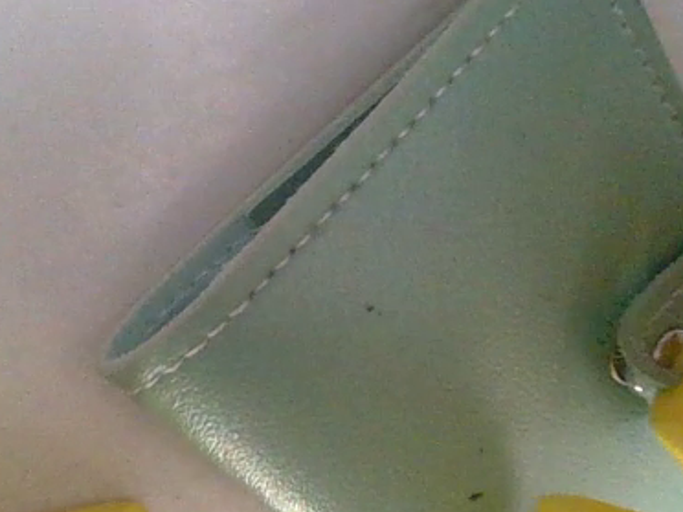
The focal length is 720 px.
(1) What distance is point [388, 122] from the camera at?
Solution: 75 mm
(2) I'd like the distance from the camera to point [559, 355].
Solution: 94 mm
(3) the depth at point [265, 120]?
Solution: 83 mm
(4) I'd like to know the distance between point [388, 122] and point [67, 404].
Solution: 48 mm
